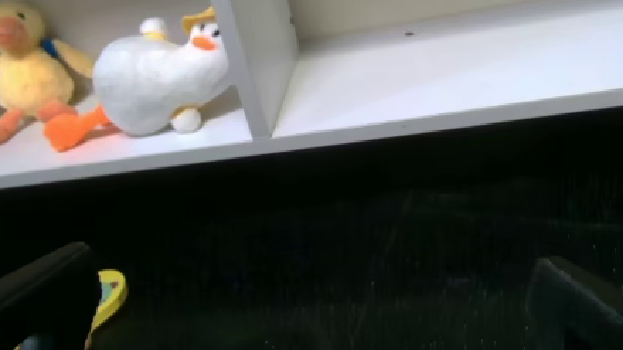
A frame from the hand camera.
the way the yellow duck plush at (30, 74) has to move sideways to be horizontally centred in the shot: right.
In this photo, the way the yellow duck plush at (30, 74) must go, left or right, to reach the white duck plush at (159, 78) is right.
